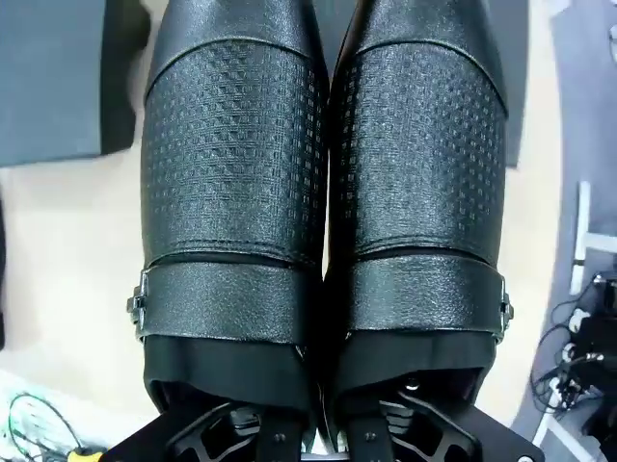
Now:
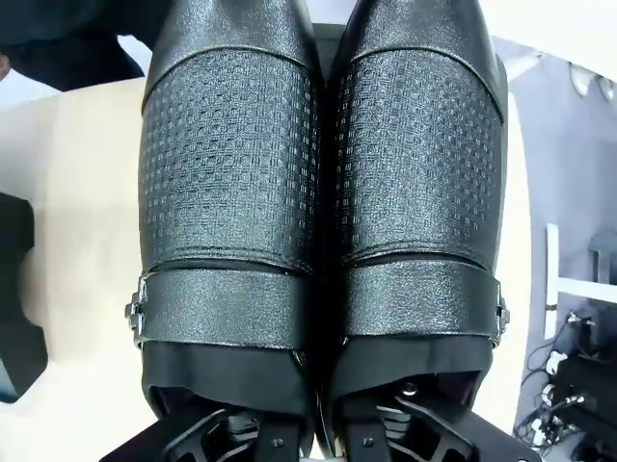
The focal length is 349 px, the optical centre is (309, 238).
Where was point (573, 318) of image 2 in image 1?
[598, 279]
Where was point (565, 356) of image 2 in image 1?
[588, 314]
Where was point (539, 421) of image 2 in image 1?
[557, 379]
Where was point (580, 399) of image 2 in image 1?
[600, 357]
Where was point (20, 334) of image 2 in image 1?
[118, 103]
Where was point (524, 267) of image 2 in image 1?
[556, 111]
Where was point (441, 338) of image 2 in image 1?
moved
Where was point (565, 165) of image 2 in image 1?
[600, 129]
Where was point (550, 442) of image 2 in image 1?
[566, 405]
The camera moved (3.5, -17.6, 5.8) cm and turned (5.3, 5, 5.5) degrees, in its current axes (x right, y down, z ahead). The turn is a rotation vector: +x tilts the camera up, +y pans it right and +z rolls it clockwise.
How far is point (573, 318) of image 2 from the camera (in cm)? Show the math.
Same point in image 1: (598, 279)
Lens distortion: too large to triangulate
Depth ≈ 118.4 cm
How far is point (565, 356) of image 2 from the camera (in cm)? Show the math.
Same point in image 1: (588, 314)
Lens distortion: too large to triangulate
Depth ≈ 111.9 cm
